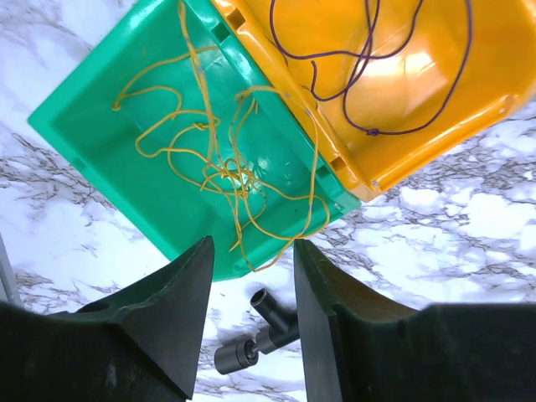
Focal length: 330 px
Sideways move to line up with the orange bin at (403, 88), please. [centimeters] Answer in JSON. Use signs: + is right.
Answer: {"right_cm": 10.1}
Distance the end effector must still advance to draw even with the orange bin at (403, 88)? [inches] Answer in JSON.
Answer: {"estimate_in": 5.1}
